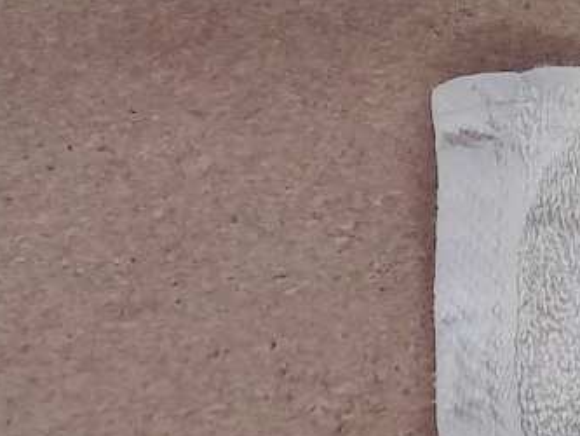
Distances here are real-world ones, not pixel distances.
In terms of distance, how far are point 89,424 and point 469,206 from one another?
0.289 ft

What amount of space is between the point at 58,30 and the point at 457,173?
0.091 metres

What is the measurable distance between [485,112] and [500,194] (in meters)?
0.018

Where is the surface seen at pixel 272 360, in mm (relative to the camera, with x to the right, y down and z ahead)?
(-3, 27, 185)

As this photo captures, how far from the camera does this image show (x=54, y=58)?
200 millimetres

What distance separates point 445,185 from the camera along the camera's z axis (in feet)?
0.647

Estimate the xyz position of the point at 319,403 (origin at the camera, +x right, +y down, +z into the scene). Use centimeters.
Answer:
(0.6, 3.6, 18.4)

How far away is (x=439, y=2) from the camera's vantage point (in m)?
0.211

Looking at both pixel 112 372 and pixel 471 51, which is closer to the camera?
pixel 112 372

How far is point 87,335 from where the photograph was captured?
0.602ft

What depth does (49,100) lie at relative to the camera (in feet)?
0.646

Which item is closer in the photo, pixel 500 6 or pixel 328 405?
pixel 328 405

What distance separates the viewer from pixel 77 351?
0.599 feet

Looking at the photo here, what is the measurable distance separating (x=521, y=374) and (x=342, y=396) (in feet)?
0.121

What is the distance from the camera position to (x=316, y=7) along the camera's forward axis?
208 mm

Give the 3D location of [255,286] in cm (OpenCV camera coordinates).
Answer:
(-0.7, 1.3, 18.9)

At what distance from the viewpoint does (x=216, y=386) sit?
0.183 m

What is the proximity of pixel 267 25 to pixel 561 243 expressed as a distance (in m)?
0.078

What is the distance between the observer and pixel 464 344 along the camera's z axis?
0.188 m

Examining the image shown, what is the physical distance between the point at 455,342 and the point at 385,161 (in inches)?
1.58

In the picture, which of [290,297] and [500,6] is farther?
[500,6]
